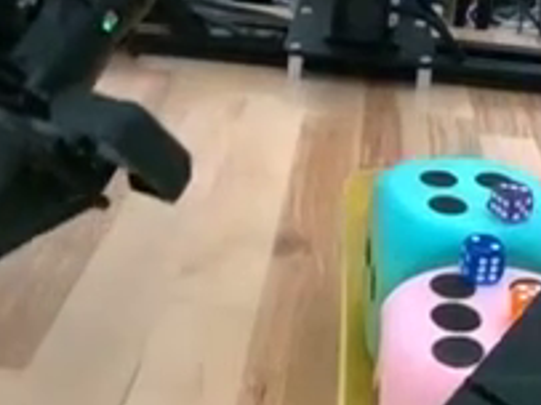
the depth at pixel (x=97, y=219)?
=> Roughly 51.4cm
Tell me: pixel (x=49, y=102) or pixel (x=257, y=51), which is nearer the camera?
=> Pixel (x=49, y=102)
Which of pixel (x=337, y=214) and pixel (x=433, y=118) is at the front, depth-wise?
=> Pixel (x=337, y=214)
